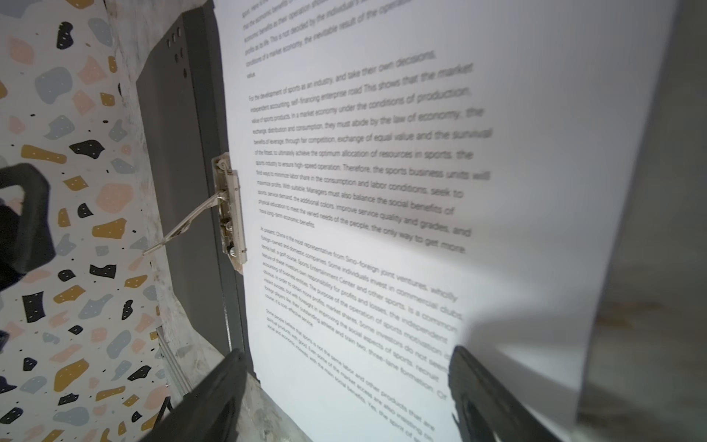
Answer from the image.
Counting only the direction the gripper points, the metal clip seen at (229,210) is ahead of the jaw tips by 12.6cm.
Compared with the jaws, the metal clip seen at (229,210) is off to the left.
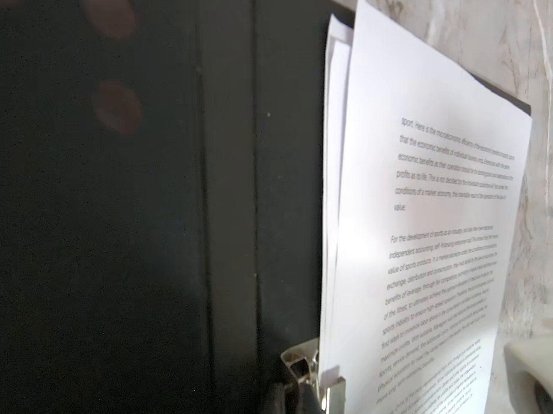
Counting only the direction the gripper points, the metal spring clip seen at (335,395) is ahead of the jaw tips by 1.2cm.
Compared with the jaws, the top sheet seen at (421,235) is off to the right.
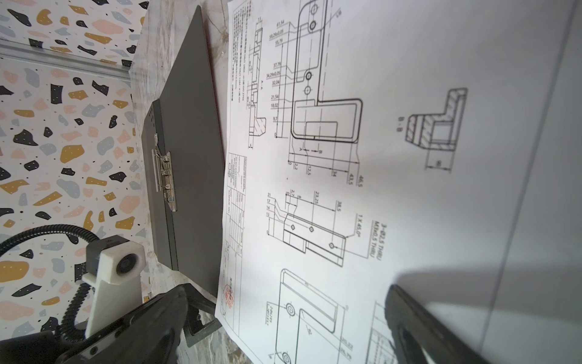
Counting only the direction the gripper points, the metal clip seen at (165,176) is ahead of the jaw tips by 27.5cm.
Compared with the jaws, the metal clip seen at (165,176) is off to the left.
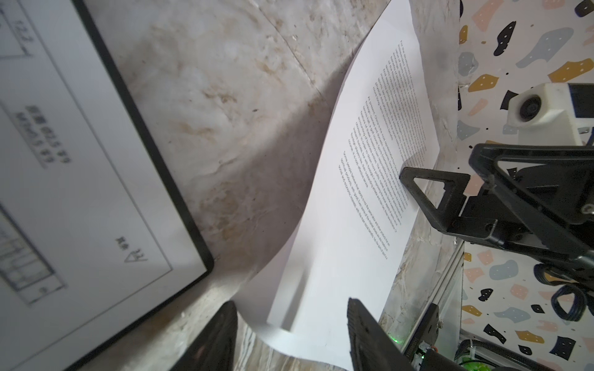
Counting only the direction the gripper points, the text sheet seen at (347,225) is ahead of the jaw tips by 8.5cm.
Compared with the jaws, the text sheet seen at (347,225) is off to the right.
